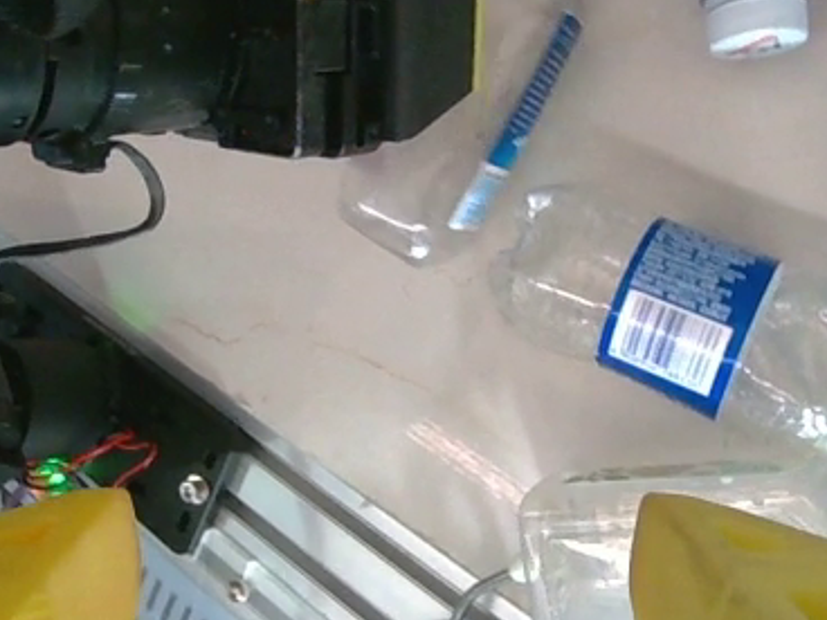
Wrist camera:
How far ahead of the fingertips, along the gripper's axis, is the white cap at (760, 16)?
21.6 centimeters

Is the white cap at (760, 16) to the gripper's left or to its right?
right

